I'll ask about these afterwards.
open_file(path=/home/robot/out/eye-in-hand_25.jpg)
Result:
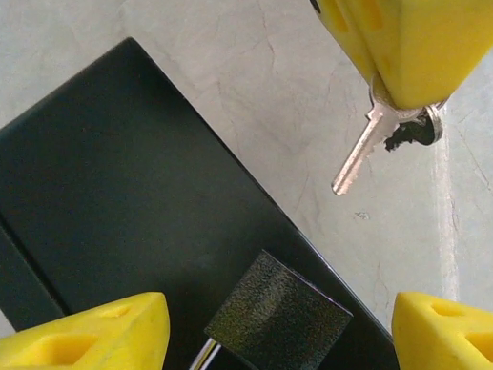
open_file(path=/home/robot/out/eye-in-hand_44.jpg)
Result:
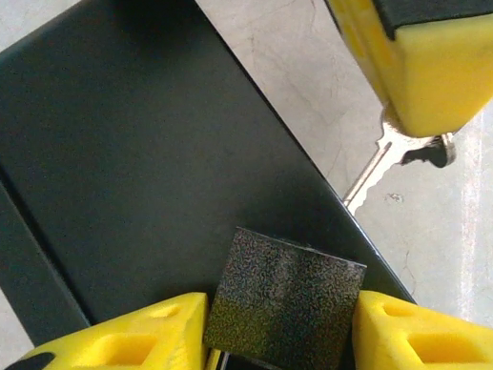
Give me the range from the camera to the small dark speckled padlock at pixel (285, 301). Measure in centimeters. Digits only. 8.3
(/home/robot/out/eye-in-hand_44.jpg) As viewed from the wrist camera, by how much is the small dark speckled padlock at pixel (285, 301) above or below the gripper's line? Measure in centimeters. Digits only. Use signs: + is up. 1.0
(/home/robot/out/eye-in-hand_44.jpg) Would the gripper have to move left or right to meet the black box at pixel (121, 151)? left
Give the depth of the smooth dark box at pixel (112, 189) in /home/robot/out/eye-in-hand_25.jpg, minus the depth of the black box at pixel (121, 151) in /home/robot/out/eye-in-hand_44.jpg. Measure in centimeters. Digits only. 2.1
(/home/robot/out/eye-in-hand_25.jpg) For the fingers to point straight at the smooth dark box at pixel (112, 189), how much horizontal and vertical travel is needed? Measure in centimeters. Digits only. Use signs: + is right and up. -5.4, 1.4
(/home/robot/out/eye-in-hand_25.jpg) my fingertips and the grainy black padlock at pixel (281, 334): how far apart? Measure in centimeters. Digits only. 1.4
